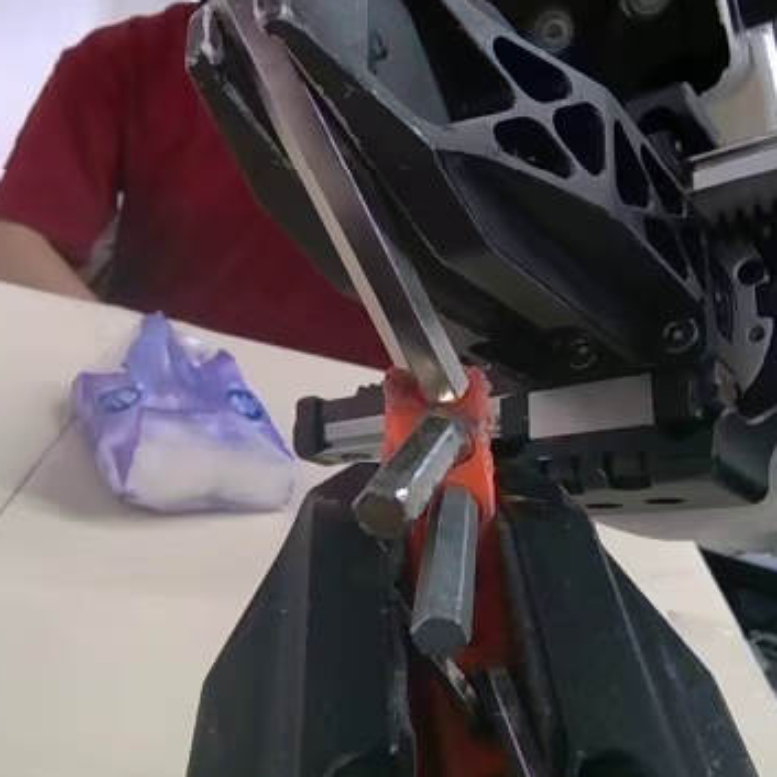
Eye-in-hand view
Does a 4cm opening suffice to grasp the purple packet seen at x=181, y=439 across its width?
Nope.
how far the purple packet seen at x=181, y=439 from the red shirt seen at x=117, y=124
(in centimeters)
Approximately 52.9cm.
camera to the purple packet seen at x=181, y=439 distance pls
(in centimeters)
Approximately 42.5cm.
